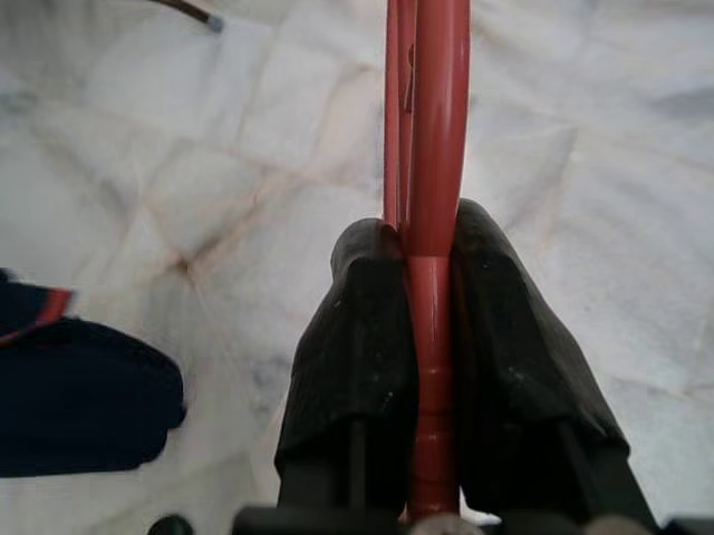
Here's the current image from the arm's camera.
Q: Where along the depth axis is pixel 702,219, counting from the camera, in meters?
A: The depth is 0.743 meters.
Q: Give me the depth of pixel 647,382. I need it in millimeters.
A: Around 658 millimeters.
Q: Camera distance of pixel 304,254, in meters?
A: The depth is 0.748 meters.
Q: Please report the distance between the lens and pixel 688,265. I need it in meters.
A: Roughly 0.715 meters.
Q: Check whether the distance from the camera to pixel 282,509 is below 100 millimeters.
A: yes
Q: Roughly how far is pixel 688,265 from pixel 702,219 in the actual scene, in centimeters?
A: Close to 9.3 centimeters.
